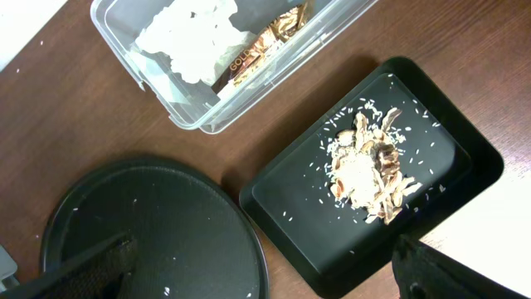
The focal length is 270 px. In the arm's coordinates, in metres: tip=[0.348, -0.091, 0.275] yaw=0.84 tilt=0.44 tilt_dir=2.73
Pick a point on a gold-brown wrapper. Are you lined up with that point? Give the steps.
Gold-brown wrapper: at (284, 26)
Where the gripper would land: (293, 170)
Error right in the picture ≈ -0.010 m
Error up in the picture ≈ 0.185 m
Picture right, in the arm's axes = (cos(yaw), sin(yaw)) = (cos(0.84), sin(0.84)) = (0.667, 0.745)
Picture up, in the arm's axes = (-sin(yaw), cos(yaw)) = (-0.745, 0.667)
Move = error right × picture right + error up × picture up = -0.010 × (0.667, 0.745) + 0.185 × (-0.745, 0.667) = (-0.144, 0.116) m
Goal = tip + move = (0.348, -0.091) + (-0.144, 0.116) = (0.204, 0.025) m
Length of the move = √((-0.144)² + 0.116²) = 0.185 m
Lined up (within 0.02 m)? 0.185 ≥ 0.02, so no
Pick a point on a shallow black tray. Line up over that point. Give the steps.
Shallow black tray: at (336, 248)
Where the gripper would land: (293, 170)
Error right in the picture ≈ 0.060 m
Error up in the picture ≈ -0.106 m
Picture right, in the arm's axes = (cos(yaw), sin(yaw)) = (cos(0.84), sin(0.84)) = (0.667, 0.745)
Picture up, in the arm's axes = (-sin(yaw), cos(yaw)) = (-0.745, 0.667)
Move = error right × picture right + error up × picture up = 0.060 × (0.667, 0.745) + (-0.106) × (-0.745, 0.667) = (0.119, -0.026) m
Goal = tip + move = (0.348, -0.091) + (0.119, -0.026) = (0.467, -0.117) m
Length of the move = √(0.119² + (-0.026)²) = 0.122 m
Lined up already (within 0.02 m)? 0.122 ≥ 0.02, so no
